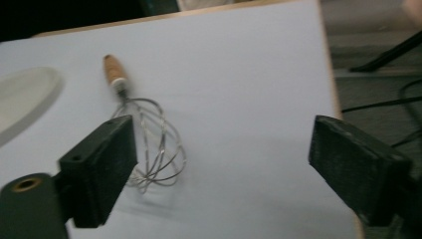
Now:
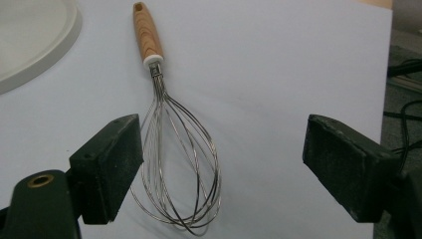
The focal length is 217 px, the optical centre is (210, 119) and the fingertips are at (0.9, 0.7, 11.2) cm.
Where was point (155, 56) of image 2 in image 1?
[120, 79]
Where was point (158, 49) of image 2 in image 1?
[123, 75]
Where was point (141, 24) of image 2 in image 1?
[108, 64]
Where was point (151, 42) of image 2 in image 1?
[116, 72]
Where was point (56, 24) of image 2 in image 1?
[41, 89]
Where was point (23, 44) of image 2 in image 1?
[13, 109]
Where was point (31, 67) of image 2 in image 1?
[19, 122]
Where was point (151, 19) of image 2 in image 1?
[117, 60]
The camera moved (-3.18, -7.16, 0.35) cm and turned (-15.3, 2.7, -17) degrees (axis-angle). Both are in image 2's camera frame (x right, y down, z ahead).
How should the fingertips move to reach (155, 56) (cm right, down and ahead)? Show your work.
In image 1: (120, 79)
Lens distortion: small
Without the rotation = (120, 79) rotated by (15.3, -2.7, 17) degrees = (124, -17)
Parallax in y = -17 - 56 = -73 px
Pixels from centre = -17 - 119 = -136 px
Depth = (focal length * move down - pixels from centre * move ahead) / parallax = (217 * (-7.16) - (-136) * 0.35) / (-73) = (-1553.72 - (-47.6)) / (-73) = -1506.12 / (-73) = 20.6 cm
Right of the camera = (x - centre x) * depth / focal length = (155 - 210) * 20.6 / 217 = -5.2 cm
Down from the camera = (y - centre y) * depth / focal length = (56 - 119) * 20.6 / 217 = -6.0 cm
Offset = (right, down, depth) - fingertips = (-5.2, -6.0, 20.6) - (0.9, 0.7, 11.2) = (-6.1, -6.7, 9.4) cm
Would the fingertips close on that exact spot? no
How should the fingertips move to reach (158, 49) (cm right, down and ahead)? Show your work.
In image 1: (123, 75)
Lens distortion: small
Without the rotation = (123, 75) rotated by (15.3, -2.7, 17) degrees = (128, -21)
Parallax in y = -21 - 49 = -70 px
Pixels from centre = -21 - 119 = -140 px
Depth = (focal length * move down - pixels from centre * move ahead) / parallax = (217 * (-7.16) - (-140) * 0.35) / (-70) = (-1553.72 - (-49)) / (-70) = -1504.72 / (-70) = 21.5 cm
Right of the camera = (x - centre x) * depth / focal length = (158 - 210) * 21.5 / 217 = -5.2 cm
Down from the camera = (y - centre y) * depth / focal length = (49 - 119) * 21.5 / 217 = -6.9 cm
Offset = (right, down, depth) - fingertips = (-5.2, -6.9, 21.5) - (0.9, 0.7, 11.2) = (-6.1, -7.6, 10.3) cm
Would the fingertips close on that exact spot? no
